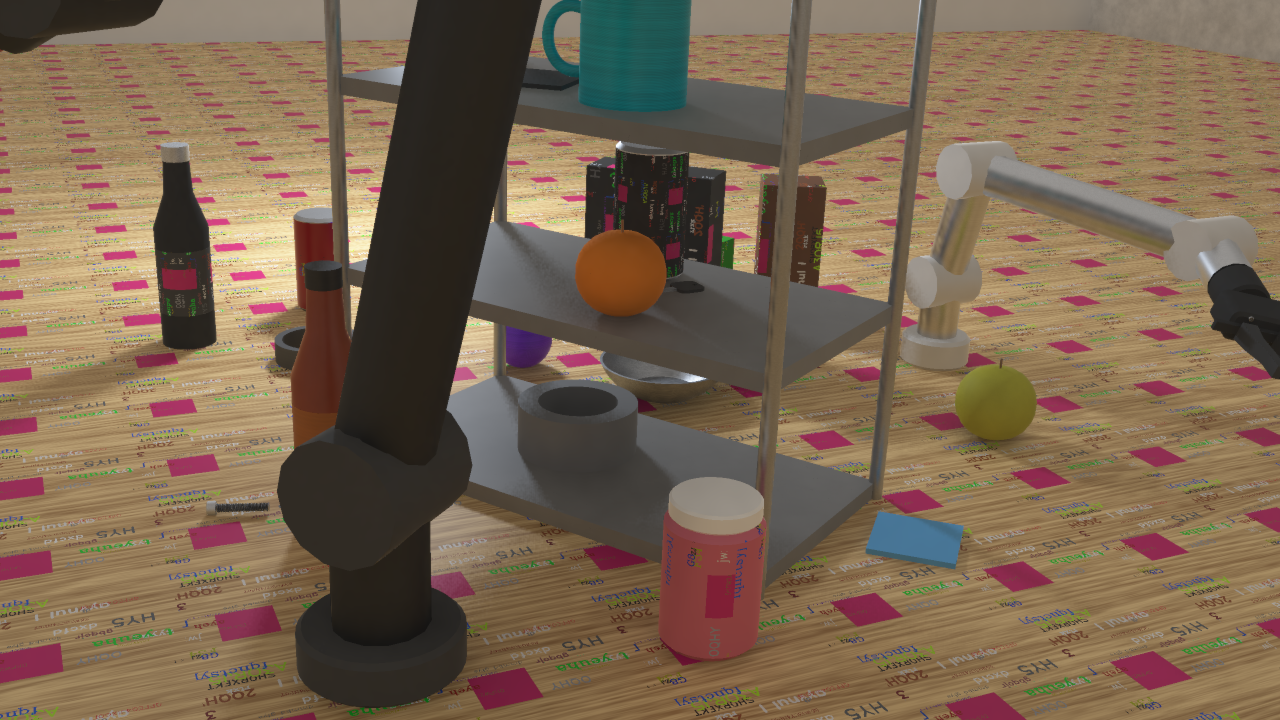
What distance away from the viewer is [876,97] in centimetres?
352.5

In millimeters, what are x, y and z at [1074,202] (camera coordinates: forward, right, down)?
(1427, 457, -166)

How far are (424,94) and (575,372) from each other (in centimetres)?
78.1

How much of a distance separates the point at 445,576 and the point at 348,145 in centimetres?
175.1

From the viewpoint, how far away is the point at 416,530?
2.999ft

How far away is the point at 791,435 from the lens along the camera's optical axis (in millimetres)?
1391

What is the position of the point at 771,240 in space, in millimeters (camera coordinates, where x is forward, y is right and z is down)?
(1666, 161, -147)

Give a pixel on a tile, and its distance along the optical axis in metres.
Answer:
[915, 540], 1.171 metres

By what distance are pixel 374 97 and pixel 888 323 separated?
0.487 m

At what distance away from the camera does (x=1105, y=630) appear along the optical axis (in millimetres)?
1052

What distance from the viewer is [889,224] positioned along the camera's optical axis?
2.248m

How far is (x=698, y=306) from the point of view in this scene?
1.167 m

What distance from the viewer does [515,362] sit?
1.521 meters

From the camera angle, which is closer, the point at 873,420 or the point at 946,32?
the point at 873,420

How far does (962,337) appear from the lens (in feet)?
5.247

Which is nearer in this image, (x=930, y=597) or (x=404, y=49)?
(x=930, y=597)

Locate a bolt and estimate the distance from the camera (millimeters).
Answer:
[235,507], 1174 millimeters

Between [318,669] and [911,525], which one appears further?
[911,525]

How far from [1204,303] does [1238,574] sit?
32.97 inches
